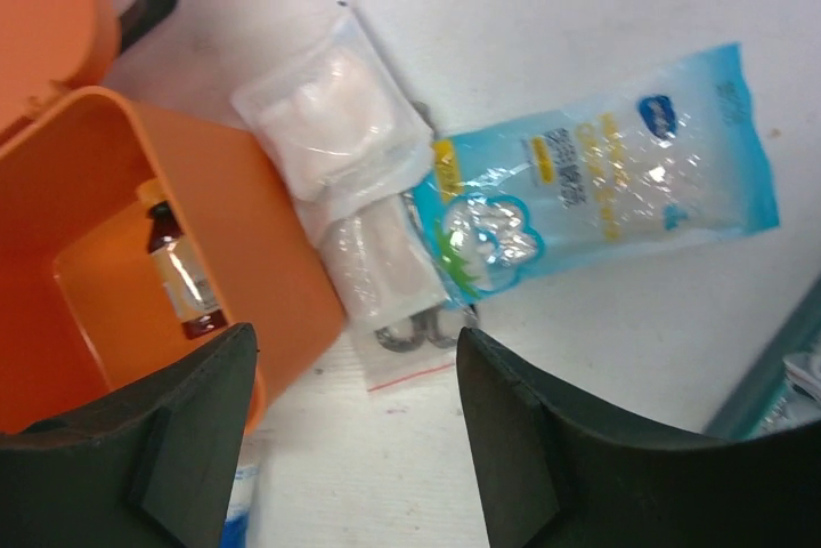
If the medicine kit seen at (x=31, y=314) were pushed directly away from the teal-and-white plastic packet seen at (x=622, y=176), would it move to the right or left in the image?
left

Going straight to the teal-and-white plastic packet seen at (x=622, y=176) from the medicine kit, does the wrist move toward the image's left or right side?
right

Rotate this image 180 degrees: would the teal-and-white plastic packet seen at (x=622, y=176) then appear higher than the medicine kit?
no

